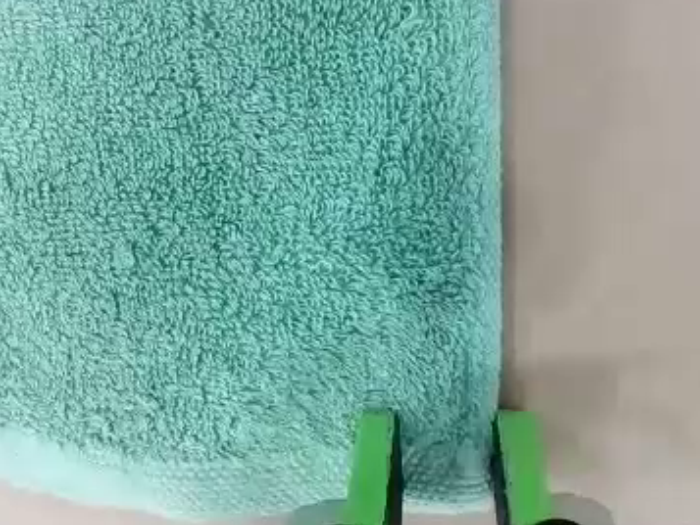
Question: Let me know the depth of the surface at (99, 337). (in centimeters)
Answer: around 16.1 cm

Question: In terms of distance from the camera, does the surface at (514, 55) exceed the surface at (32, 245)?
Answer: no

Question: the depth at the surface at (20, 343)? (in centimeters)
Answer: around 16.7 cm

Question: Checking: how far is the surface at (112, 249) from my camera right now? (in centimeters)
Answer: around 15.2 cm

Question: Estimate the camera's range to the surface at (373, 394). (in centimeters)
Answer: around 15.4 cm

